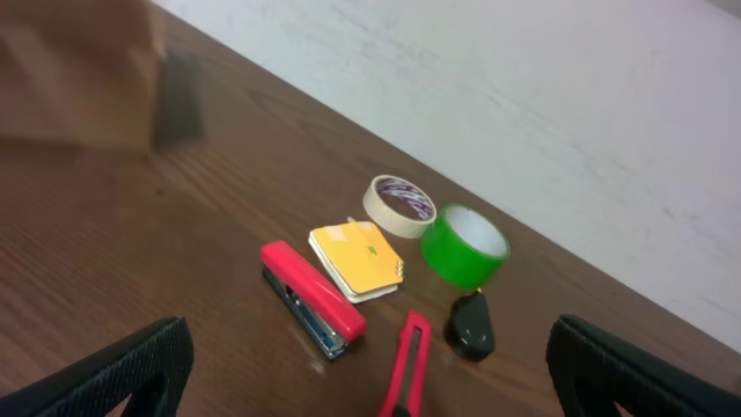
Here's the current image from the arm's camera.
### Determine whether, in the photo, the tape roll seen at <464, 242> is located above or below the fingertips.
above

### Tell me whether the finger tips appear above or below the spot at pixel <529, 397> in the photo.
above

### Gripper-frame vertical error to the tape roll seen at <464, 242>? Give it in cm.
down: 12.2 centimetres

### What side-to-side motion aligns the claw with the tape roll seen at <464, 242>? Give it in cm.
right: 9.8 centimetres

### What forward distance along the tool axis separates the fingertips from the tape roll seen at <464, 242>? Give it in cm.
roughly 26.4 centimetres

